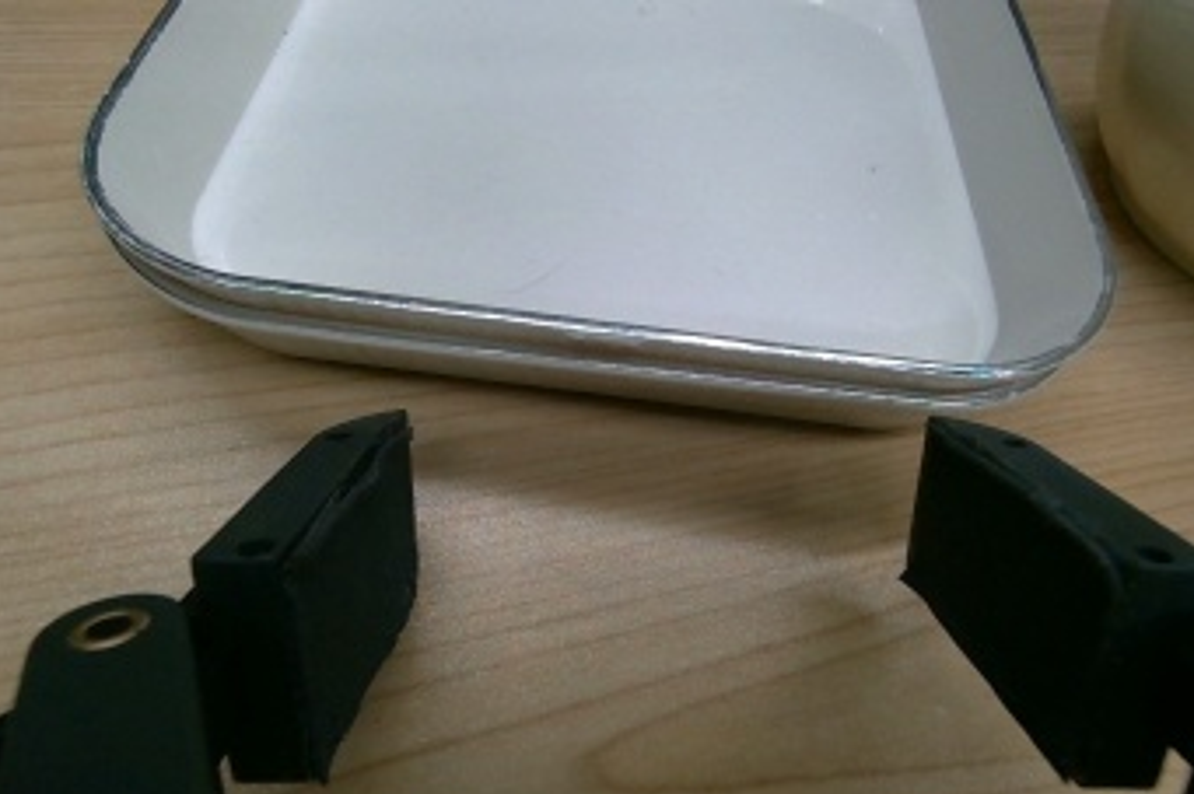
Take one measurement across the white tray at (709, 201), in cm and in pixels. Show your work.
True span ≈ 14.7 cm
Edges: (99, 211), (1094, 211)
Span in the image = 1094 - 99 = 995 px
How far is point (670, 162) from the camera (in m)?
0.145
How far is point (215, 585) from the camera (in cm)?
6.1
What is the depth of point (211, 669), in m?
0.062
